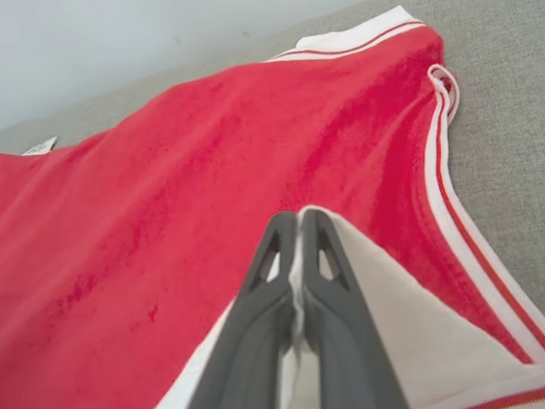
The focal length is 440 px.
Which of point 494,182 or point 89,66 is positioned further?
point 89,66

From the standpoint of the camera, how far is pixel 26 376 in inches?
10.80

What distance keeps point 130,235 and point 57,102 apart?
499 millimetres

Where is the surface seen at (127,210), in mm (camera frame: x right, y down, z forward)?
(-92, 4, 290)

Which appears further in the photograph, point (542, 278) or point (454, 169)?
point (454, 169)

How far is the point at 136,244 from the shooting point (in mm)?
280

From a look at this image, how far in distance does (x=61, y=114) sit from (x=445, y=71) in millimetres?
390

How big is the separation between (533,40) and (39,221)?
0.354 m

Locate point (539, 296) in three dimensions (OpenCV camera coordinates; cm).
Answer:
(10.7, 3.7, 16.6)

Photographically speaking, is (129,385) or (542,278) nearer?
(542,278)

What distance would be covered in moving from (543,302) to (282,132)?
0.160 meters

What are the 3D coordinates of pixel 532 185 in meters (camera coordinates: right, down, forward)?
(0.118, -0.009, 0.189)

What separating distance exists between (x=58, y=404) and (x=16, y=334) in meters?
0.062

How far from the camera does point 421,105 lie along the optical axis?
22.9 cm

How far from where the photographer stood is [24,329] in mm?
288

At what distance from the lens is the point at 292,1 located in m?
0.507

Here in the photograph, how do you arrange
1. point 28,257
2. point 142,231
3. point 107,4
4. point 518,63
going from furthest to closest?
point 107,4
point 28,257
point 142,231
point 518,63

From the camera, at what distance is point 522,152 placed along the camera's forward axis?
0.655ft

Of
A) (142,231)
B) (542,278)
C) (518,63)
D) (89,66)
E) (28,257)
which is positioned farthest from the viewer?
(89,66)

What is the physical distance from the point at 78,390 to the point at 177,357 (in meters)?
0.068

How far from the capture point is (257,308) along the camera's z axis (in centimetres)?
7.9

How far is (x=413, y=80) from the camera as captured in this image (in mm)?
236

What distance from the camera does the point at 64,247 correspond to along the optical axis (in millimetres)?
315
